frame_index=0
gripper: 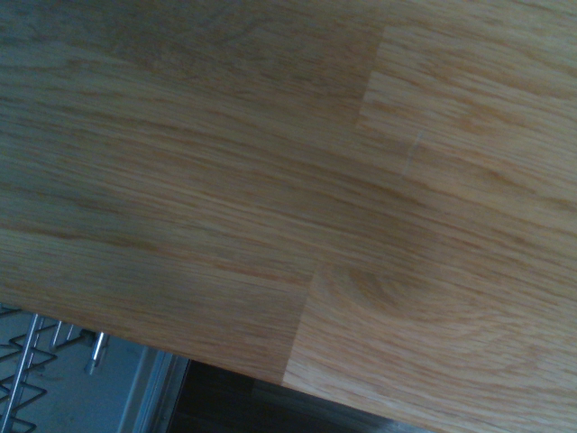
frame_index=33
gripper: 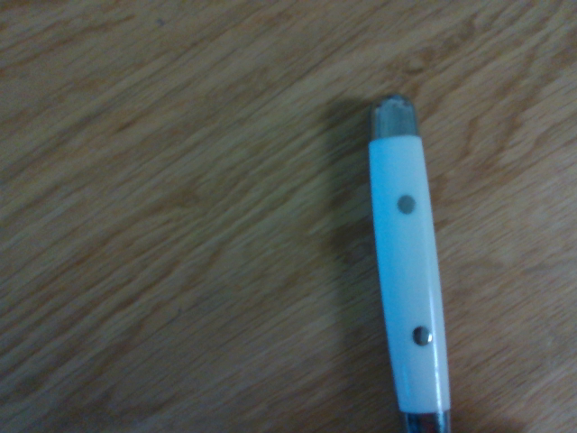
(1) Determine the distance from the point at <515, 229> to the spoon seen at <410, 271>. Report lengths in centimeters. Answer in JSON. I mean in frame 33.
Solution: {"value_cm": 4.0}
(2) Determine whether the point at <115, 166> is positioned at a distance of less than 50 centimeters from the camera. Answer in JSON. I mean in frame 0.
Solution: {"value": true}
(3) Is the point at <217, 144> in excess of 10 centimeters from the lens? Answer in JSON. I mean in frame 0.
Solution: {"value": true}
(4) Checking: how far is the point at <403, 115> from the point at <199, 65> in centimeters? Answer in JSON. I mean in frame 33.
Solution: {"value_cm": 6.0}
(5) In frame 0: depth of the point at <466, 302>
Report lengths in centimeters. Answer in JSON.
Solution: {"value_cm": 21.7}
